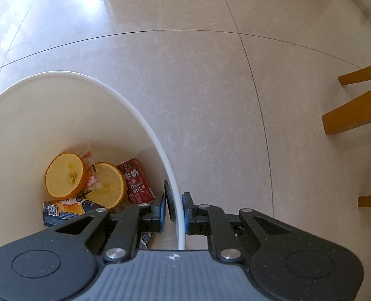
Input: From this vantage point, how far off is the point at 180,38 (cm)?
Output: 41.9 cm
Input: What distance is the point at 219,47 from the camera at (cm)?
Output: 42.3 cm
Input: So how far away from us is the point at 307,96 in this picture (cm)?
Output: 42.7 cm
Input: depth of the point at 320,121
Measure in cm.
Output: 41.8 cm
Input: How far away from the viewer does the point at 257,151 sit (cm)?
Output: 37.9 cm
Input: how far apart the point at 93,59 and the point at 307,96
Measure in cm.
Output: 53.9 cm
